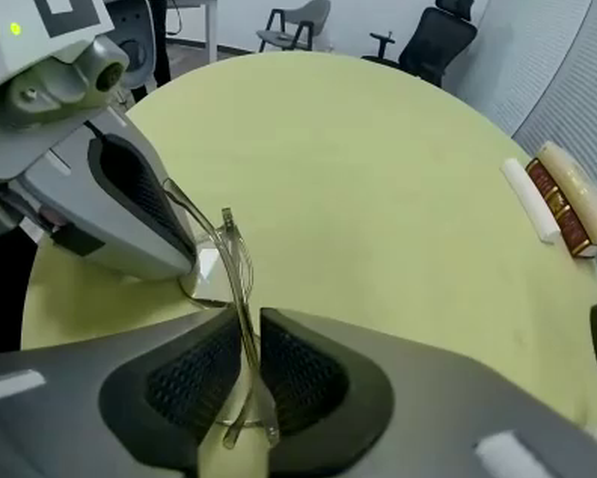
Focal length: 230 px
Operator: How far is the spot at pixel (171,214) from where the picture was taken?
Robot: about 12.5 centimetres
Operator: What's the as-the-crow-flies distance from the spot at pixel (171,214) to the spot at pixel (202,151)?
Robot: about 11.7 centimetres
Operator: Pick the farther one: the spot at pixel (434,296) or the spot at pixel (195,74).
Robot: the spot at pixel (195,74)
